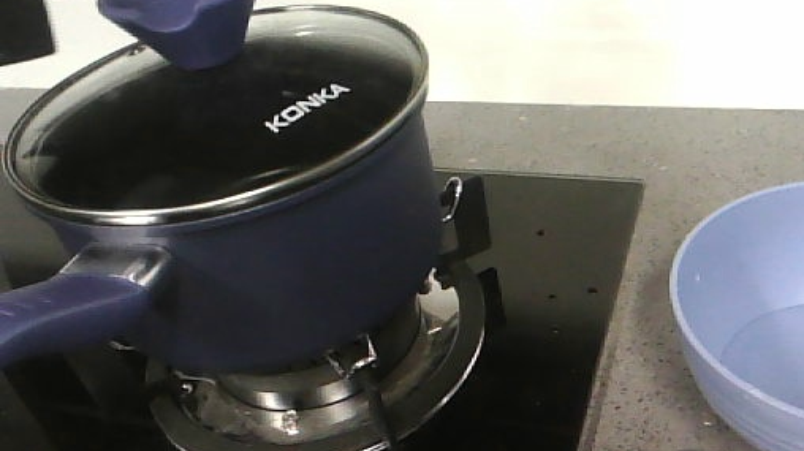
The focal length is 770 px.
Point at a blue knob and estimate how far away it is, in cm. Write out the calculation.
Location: (192, 18)
Edges: (119, 26), (252, 5)
Size in the image = √((252 - 119)² + (26 - 5)²) = 135 px
Real size ≈ 4.9 cm
Distance from the camera = focal length · real size / size in the image = 770 · 4.9 / 135 = 27.9 cm
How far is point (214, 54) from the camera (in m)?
0.30
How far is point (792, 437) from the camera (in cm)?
27.7
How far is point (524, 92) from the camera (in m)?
0.60
